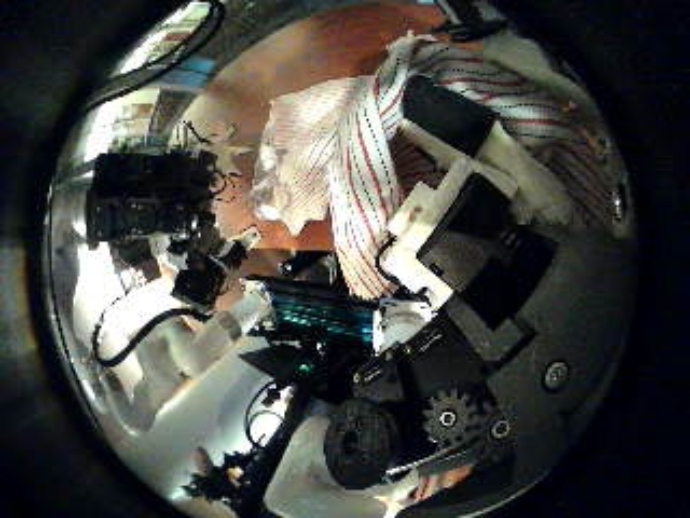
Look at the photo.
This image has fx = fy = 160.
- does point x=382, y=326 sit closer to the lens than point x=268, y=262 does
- Yep.
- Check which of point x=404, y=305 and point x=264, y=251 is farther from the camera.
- In this photo, of point x=404, y=305 and point x=264, y=251, the more distant one is point x=264, y=251.
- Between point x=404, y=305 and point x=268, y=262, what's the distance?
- Going straight from point x=404, y=305 to point x=268, y=262 covers 141.2 centimeters.
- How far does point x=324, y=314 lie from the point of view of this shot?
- The camera sees point x=324, y=314 at a depth of 42.2 centimeters.
